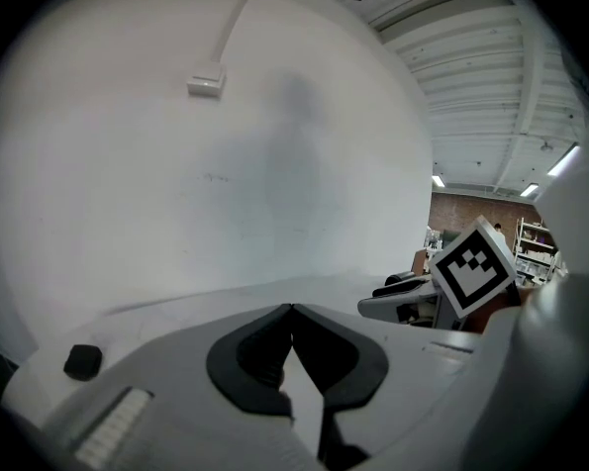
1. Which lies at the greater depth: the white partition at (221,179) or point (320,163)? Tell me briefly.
Point (320,163) is deeper.
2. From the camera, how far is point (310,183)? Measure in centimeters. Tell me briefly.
About 47.7 centimeters from the camera.
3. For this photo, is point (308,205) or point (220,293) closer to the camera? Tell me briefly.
The closer one is point (220,293).
